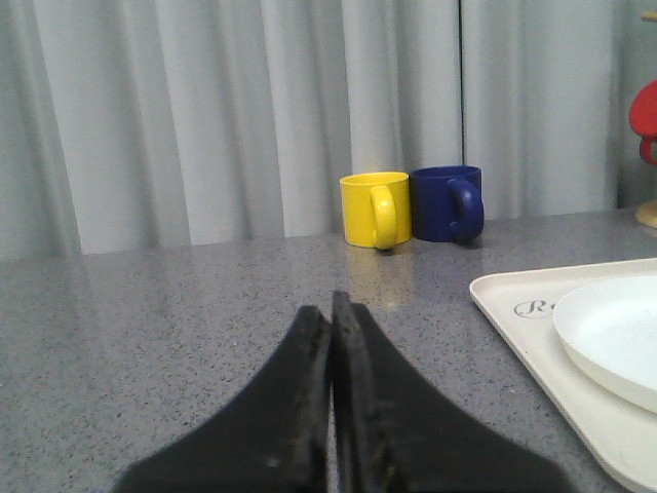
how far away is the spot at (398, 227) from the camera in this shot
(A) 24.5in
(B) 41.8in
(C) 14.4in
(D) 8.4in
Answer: A
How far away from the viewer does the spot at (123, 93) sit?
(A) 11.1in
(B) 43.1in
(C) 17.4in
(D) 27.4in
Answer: D
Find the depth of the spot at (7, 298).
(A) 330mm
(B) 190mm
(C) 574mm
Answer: C
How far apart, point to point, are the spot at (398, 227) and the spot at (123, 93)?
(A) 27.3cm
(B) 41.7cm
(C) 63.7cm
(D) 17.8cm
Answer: B
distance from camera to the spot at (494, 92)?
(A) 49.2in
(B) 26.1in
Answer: B
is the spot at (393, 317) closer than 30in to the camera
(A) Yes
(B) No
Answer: A
